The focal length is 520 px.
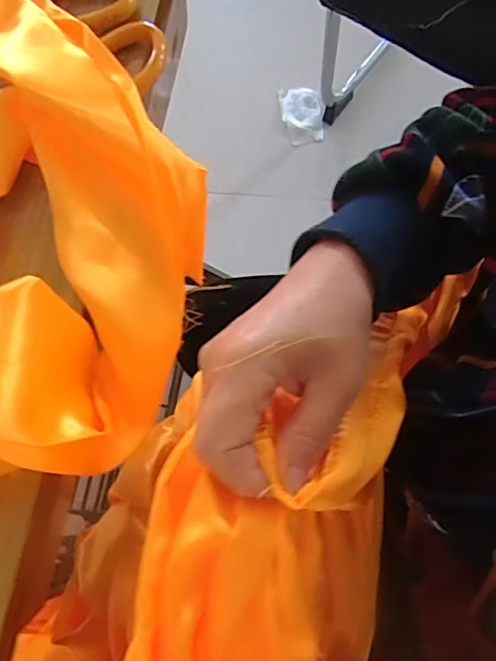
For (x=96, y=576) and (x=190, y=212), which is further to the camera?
(x=96, y=576)

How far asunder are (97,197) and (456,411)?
9.09 inches

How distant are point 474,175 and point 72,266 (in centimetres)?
23.0

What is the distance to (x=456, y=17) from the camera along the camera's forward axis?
2.378ft

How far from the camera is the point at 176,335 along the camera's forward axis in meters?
0.350

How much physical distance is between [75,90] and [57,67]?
0.64 inches

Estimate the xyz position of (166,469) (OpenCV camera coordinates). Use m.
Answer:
(-0.032, 0.057, 0.218)

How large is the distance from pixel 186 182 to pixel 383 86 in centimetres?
101.9

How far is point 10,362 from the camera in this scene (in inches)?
9.44

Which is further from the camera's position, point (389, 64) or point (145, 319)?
point (389, 64)

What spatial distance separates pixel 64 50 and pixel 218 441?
23.7cm

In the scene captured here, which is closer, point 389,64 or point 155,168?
point 155,168

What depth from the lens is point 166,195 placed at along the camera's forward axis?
1.067ft

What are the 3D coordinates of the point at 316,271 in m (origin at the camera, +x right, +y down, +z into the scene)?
(0.034, -0.028, 0.247)

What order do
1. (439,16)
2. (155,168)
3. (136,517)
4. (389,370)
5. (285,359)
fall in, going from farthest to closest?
1. (439,16)
2. (136,517)
3. (155,168)
4. (389,370)
5. (285,359)

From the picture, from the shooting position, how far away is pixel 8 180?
0.322 meters

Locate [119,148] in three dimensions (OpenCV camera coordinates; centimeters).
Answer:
(-7.0, -10.2, 30.5)

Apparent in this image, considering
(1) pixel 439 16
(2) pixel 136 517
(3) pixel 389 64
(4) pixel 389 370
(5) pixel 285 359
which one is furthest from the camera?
(3) pixel 389 64

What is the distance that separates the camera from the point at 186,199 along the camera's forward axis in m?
0.340

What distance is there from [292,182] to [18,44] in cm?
91.5

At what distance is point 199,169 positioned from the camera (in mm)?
348

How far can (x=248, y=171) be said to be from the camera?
44.94 inches

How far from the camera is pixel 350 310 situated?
0.769 feet
